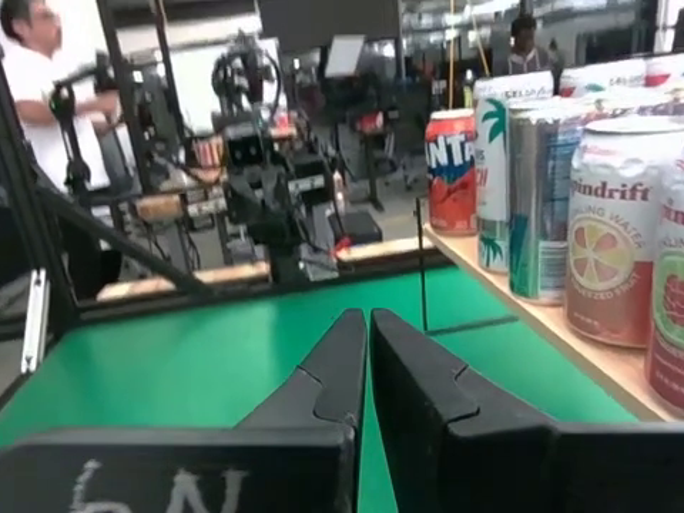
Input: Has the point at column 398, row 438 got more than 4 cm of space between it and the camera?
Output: yep
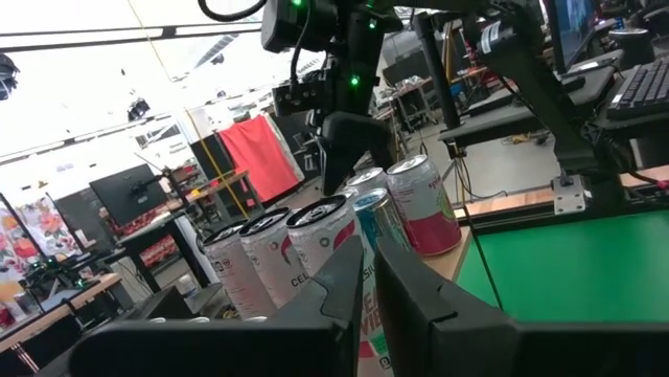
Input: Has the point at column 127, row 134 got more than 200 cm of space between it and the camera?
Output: yep
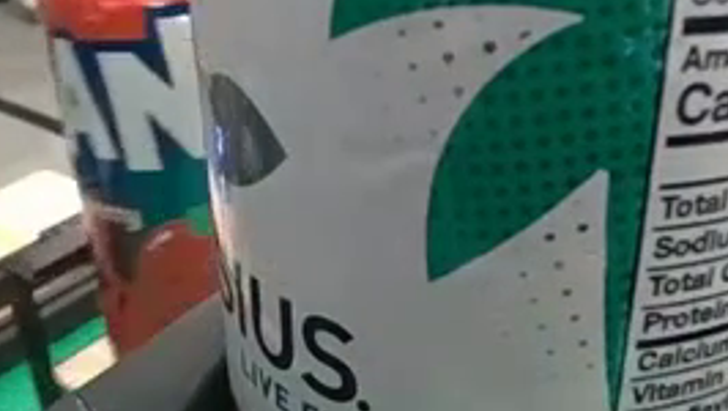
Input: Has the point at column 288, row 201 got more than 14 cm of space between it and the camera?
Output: nope
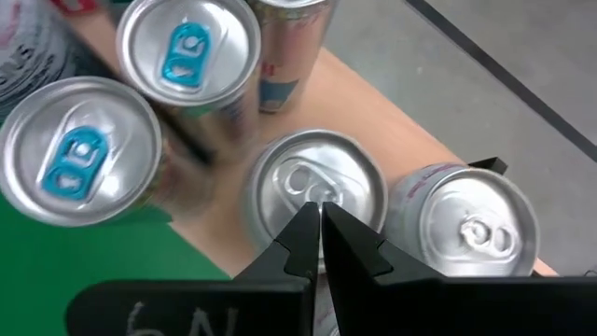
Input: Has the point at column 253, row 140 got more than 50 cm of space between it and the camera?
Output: nope
